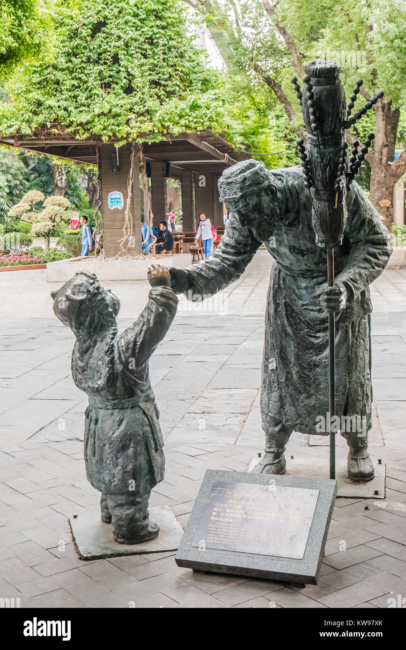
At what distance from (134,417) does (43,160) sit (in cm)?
3723

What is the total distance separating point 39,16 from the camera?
11656 mm

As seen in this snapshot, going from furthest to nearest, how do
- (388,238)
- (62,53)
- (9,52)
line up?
(62,53), (9,52), (388,238)

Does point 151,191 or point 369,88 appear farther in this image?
point 151,191

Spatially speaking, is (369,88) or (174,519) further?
(369,88)

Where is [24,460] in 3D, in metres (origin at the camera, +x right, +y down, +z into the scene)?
(-1.24, 0.94, 4.59)

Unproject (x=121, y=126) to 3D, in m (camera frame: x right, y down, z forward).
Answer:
(-1.78, -4.33, 14.47)

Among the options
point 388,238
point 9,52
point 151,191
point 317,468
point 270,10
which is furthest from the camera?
point 151,191

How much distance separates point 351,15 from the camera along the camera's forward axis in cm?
1598

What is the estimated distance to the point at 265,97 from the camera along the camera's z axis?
68.5 feet

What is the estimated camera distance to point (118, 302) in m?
3.21

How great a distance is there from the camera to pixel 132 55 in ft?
47.7

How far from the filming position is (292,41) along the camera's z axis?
707 inches

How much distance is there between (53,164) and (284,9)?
898 inches

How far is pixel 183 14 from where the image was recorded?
1505 centimetres

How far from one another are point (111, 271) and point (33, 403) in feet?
31.8

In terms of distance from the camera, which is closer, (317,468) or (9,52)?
(317,468)

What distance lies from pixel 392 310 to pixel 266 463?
22.9ft

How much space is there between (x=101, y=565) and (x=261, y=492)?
0.82 m

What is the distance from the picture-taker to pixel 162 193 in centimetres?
2303

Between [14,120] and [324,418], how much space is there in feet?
43.6

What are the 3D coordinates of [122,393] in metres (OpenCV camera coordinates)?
(-0.38, 0.32, 3.12)

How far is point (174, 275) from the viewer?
3.38 metres
